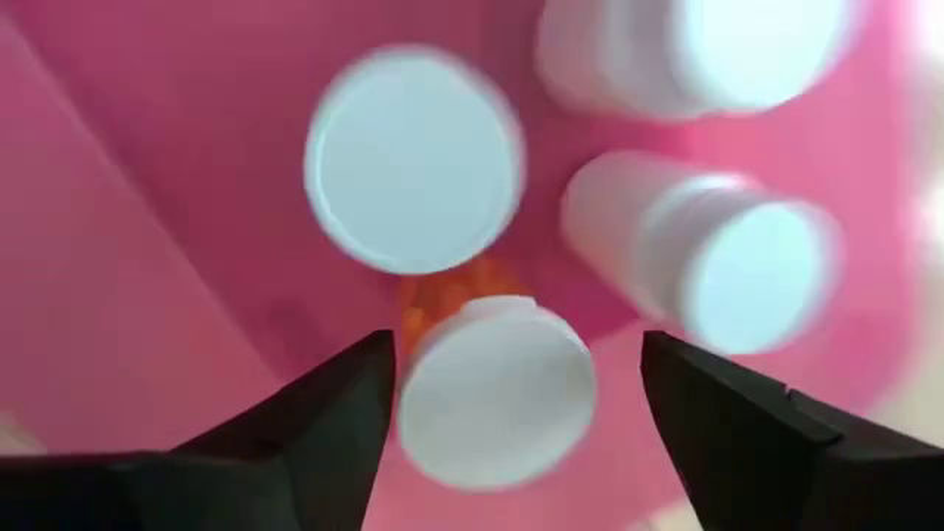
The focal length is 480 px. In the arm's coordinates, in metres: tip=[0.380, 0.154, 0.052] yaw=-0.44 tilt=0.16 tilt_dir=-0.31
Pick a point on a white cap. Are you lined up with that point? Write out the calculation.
White cap: pixel (494, 391)
Going straight down, the gripper lands at: (525, 346)
Gap right in the image ≈ -0.009 m
Gap up in the image ≈ -0.004 m
Image right, in the arm's axes = (cos(yaw), sin(yaw)) = (cos(-0.44), sin(-0.44)) = (0.905, -0.426)
Image up, in the arm's axes = (-sin(yaw), cos(yaw)) = (0.426, 0.905)
Move = gap right × image right + gap up × image up = -0.009 × (0.905, -0.426) + (-0.004) × (0.426, 0.905) = (-0.010, 0.000) m
Goal = tip + move = (0.380, 0.154) + (-0.010, 0.000) = (0.370, 0.154) m
Length of the move = √((-0.010)² + 0.000²) = 0.010 m
Lined up (within 0.02 m)? 0.010 < 0.02, so yes
